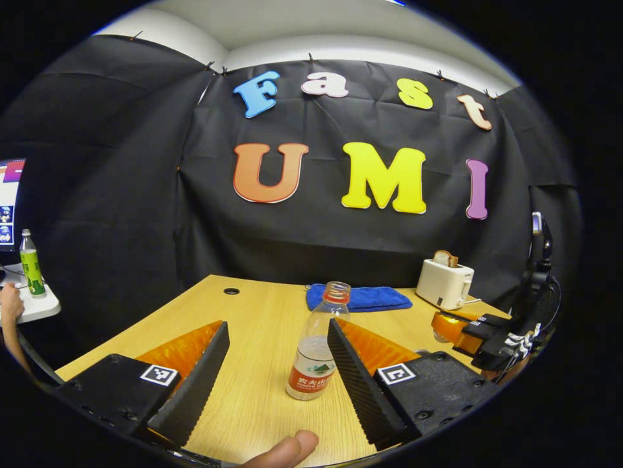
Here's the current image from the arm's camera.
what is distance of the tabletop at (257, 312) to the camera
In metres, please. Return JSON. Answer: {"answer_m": 0.479}
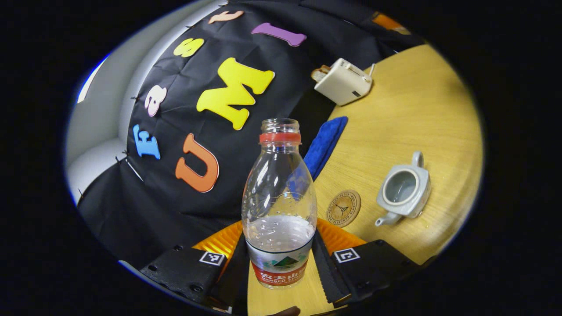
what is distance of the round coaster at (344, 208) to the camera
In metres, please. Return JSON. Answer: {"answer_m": 0.265}
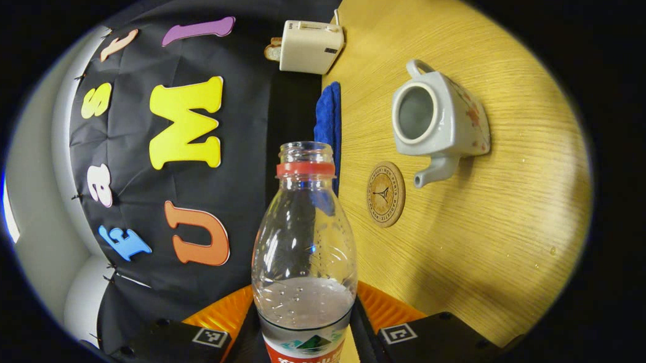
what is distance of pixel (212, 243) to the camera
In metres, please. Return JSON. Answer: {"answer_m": 0.603}
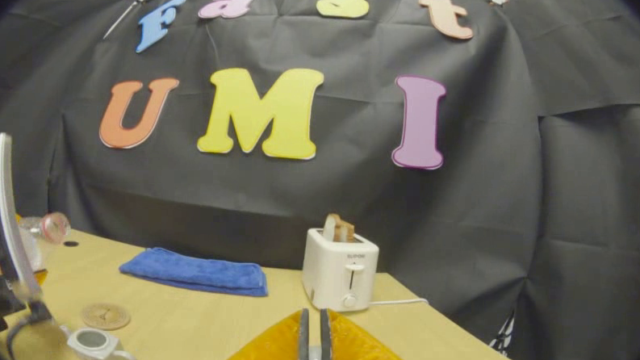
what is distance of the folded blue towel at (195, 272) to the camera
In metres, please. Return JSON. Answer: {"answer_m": 0.554}
